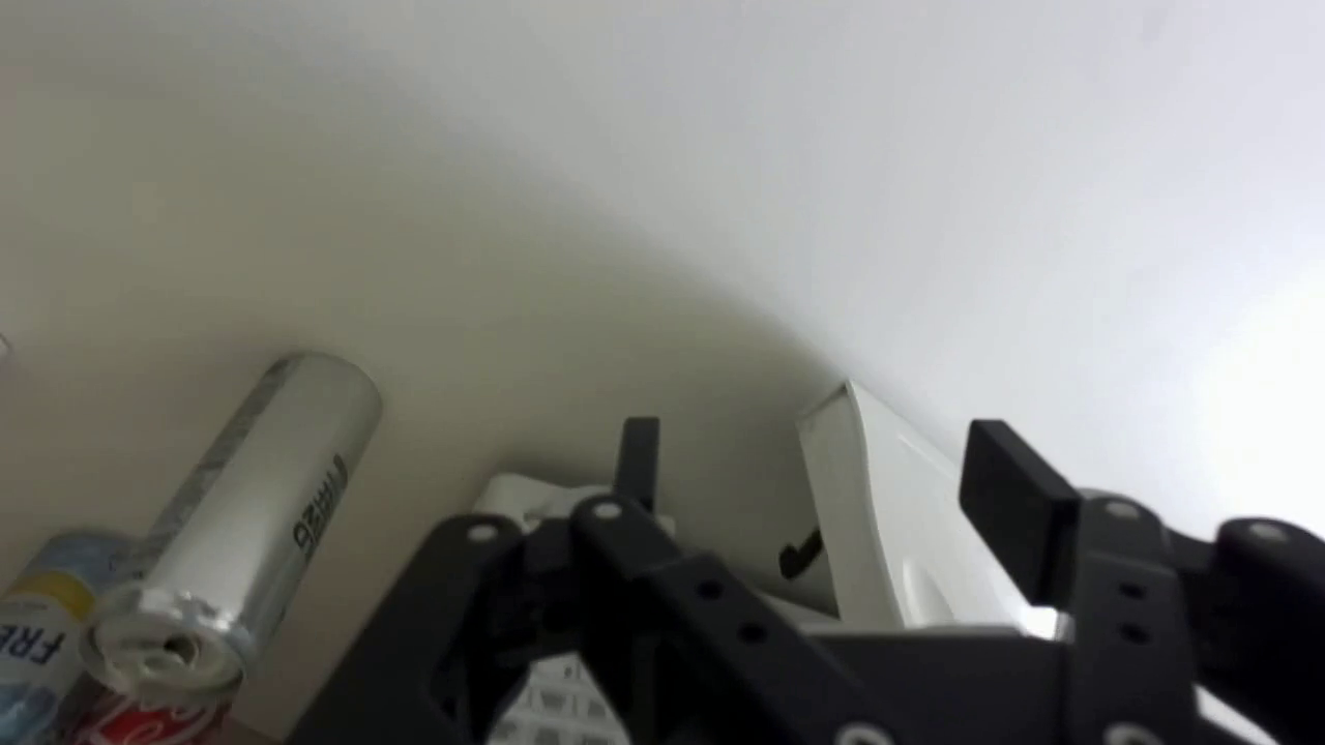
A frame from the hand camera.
* **grip width for the tall can at pixel (190, 612):** 5.6 cm
* **depth of the tall can at pixel (190, 612):** 25.1 cm
